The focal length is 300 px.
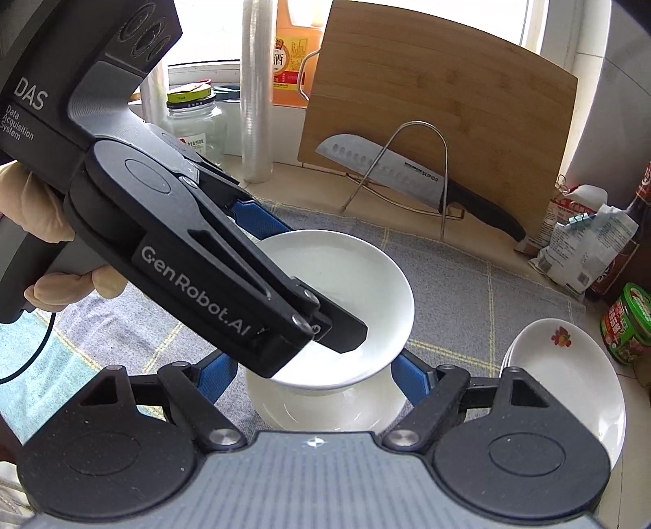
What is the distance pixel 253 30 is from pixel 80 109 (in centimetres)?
35.0

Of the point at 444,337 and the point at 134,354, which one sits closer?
the point at 134,354

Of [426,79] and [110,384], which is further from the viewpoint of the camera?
[426,79]

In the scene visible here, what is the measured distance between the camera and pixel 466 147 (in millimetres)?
320

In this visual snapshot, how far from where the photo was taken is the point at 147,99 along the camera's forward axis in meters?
0.40

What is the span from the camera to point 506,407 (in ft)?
0.21

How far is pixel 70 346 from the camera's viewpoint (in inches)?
8.93

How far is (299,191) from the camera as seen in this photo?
0.44 meters

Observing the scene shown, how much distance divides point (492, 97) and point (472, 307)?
0.27m

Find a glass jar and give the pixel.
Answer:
(195, 121)

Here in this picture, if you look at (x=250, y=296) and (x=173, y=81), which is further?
(x=173, y=81)

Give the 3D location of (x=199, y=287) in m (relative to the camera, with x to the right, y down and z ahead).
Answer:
(-0.029, 0.002, 0.073)

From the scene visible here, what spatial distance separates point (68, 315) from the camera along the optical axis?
0.813ft

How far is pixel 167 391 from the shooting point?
0.07m

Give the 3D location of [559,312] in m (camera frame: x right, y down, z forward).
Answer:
(0.330, 0.045, 0.309)

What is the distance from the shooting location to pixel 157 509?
34mm

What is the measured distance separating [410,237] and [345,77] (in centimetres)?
22.9

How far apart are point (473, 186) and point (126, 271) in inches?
15.27
